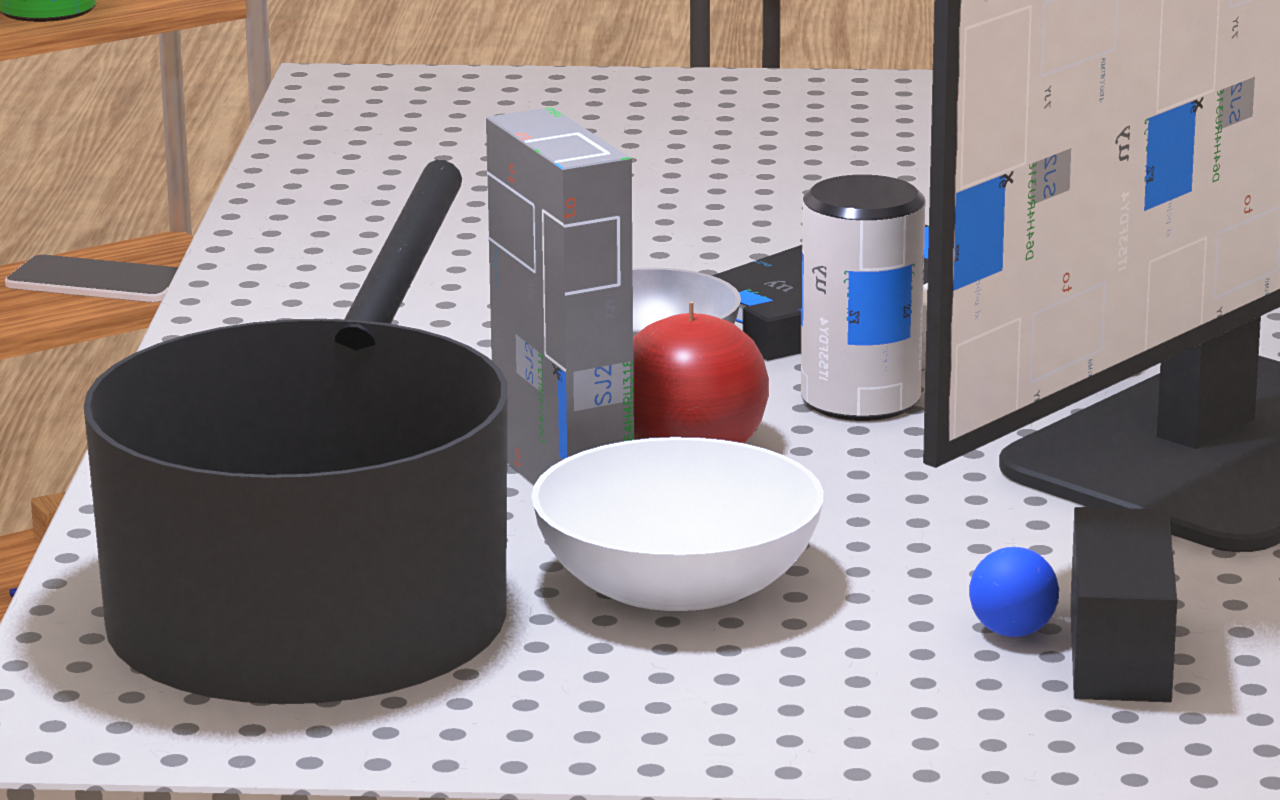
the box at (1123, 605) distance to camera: 1.68 metres
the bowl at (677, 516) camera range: 1.86 metres
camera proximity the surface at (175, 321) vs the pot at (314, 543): the pot at (314, 543)
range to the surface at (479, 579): 1.73 metres
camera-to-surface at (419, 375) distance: 1.83 metres
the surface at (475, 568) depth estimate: 1.73 metres
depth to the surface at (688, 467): 1.86 metres
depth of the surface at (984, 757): 1.65 metres
